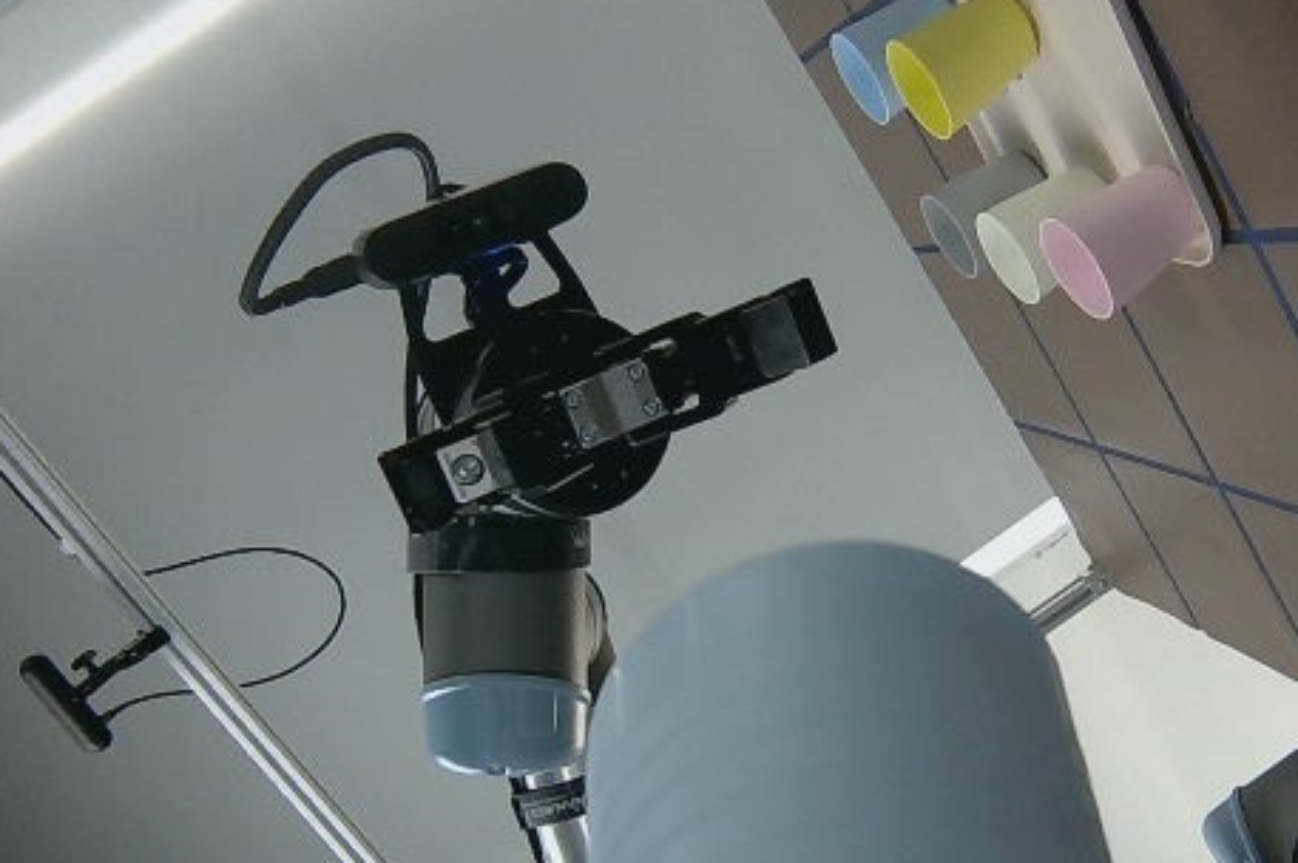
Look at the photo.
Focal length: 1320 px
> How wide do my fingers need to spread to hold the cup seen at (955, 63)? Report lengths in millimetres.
67 millimetres wide.
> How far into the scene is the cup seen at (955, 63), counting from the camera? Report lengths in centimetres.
89.7 centimetres, roughly.
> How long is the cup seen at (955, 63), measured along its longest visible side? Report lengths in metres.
It's 0.101 metres long.
